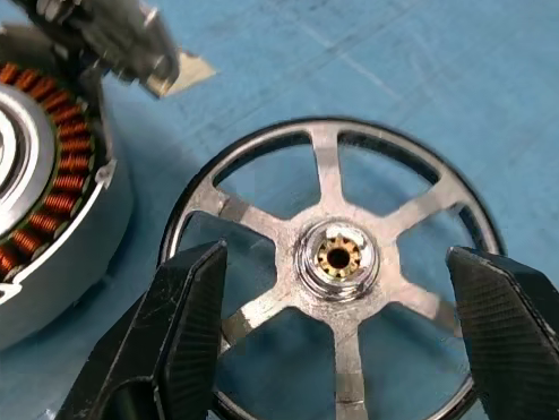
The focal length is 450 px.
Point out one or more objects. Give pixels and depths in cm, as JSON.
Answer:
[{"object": "rotor", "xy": [347, 367], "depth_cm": 10.7}]

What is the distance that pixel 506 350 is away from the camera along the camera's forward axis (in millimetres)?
75

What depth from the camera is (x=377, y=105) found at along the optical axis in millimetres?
169

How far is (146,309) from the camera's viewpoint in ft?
0.23

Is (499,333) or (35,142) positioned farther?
(35,142)

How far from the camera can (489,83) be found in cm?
18.0

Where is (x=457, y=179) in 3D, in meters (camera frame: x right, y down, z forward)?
(0.047, -0.008, 0.115)

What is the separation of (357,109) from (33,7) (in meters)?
0.11

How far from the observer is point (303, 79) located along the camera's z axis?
174 mm

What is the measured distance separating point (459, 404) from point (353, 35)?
146 millimetres

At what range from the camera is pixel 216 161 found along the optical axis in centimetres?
12.6

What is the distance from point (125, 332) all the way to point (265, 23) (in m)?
0.16

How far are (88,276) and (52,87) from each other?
0.06 metres

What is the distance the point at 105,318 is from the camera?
126 mm

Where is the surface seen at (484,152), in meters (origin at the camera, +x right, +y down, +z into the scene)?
(0.076, -0.021, 0.162)

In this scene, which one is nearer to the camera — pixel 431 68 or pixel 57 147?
pixel 57 147

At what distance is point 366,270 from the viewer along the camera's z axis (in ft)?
0.34

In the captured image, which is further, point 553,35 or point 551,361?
point 553,35
